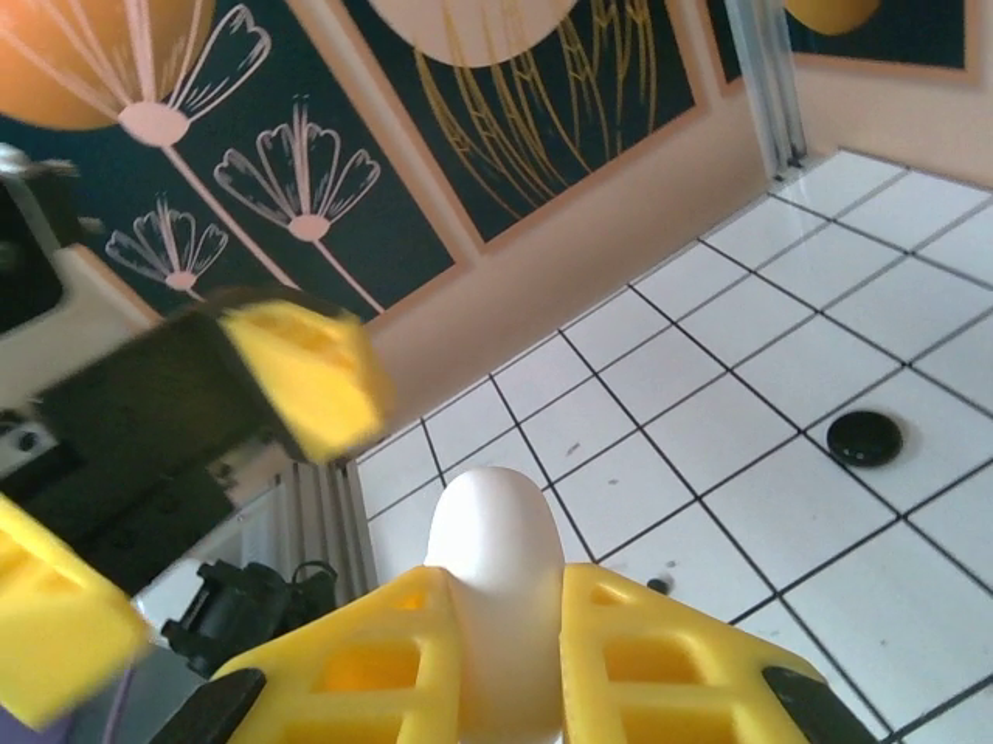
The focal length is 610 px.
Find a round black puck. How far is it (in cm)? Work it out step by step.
Position in the image: (864, 439)
Opposite edges: (864, 409), (864, 467)
Size in pixels = 467 − 409 = 58 px
Real size ≈ 4.5 cm
Distance from the camera = focal length × real size / size in pixels = 610 × 4.5 / 58 = 47.3 cm
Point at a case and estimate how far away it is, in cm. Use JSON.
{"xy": [494, 560], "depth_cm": 8.8}
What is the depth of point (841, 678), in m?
0.37
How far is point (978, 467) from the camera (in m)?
0.42
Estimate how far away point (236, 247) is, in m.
0.66
